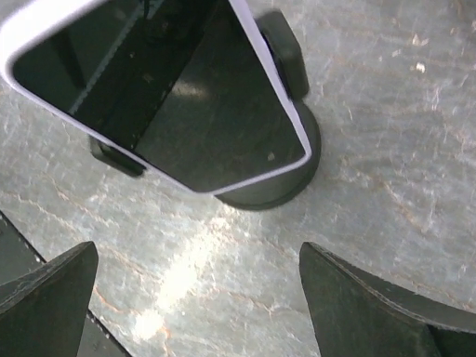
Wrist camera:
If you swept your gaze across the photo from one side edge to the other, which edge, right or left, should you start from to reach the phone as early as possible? left
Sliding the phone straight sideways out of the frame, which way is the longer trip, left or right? right
